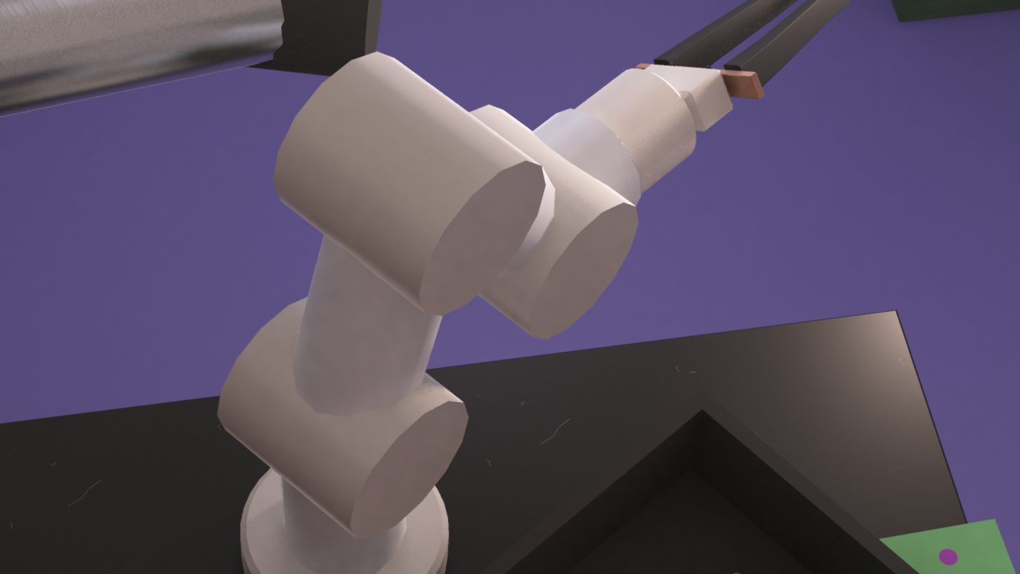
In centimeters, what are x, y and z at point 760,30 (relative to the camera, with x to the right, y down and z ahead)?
(27.3, -28.0, 272.7)

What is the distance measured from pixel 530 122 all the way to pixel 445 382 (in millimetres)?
984

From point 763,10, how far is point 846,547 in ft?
1.198

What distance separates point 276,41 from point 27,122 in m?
1.196

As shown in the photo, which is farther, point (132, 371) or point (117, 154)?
point (117, 154)

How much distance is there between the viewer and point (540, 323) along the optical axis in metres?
1.498

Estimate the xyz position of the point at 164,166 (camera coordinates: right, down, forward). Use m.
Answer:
(-0.357, -0.125, 2.579)

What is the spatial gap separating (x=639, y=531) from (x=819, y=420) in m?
0.154

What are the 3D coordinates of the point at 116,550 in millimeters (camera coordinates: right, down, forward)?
(-251, 168, 1596)

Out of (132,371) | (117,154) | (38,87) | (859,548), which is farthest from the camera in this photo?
(117,154)

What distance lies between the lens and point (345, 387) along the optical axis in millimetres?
1402

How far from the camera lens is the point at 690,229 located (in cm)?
256.4

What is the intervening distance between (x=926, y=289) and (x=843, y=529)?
1.024 metres

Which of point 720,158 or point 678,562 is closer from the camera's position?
point 678,562

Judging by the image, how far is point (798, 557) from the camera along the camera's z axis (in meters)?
1.606

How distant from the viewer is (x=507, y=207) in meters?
1.334

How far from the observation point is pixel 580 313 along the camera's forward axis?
154.2cm

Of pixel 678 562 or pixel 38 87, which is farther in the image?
pixel 678 562

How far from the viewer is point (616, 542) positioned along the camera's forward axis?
1.612m

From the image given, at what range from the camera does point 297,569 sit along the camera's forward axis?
155.3 centimetres

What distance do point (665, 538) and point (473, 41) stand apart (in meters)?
1.173

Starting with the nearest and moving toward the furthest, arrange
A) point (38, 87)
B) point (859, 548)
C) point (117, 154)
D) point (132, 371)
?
point (38, 87), point (859, 548), point (132, 371), point (117, 154)

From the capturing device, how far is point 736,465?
62.89 inches
